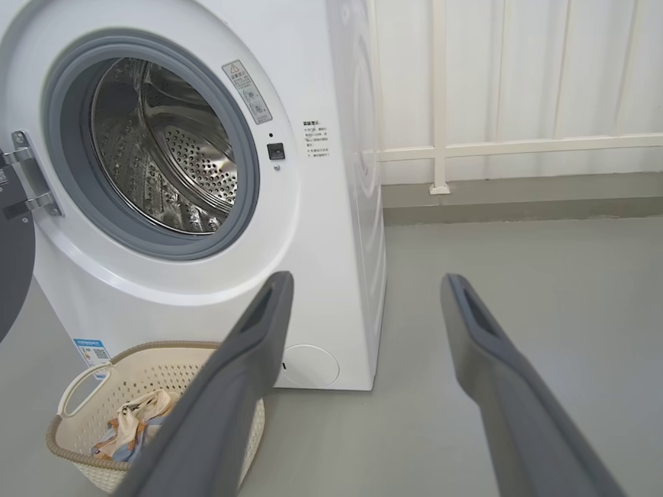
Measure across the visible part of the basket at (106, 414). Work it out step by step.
True size ≈ 21.4 cm
Edge pixels: (73, 462), (160, 341)
Apparent size = √((160 - 73)² + (462 - 341)²) = 149 px
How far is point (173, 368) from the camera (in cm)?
66.9
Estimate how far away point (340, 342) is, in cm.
61.0
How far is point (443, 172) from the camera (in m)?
1.283
